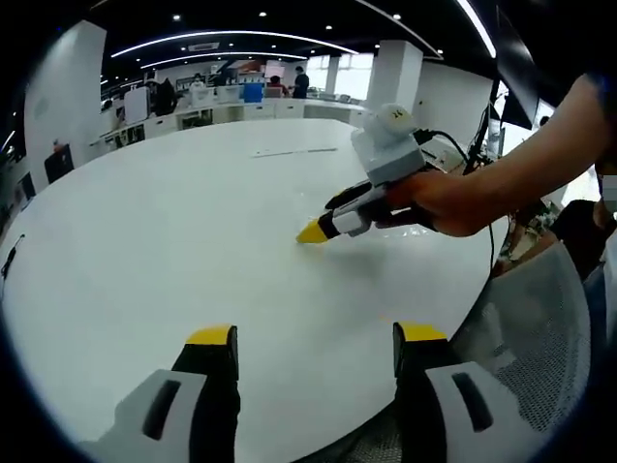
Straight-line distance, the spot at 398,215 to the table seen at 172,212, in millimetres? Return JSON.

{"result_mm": 363}

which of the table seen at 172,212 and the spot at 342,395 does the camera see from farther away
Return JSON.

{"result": "table seen at 172,212"}

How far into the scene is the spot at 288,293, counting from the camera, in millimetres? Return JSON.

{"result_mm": 224}

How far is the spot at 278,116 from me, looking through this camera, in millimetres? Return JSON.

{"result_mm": 2268}

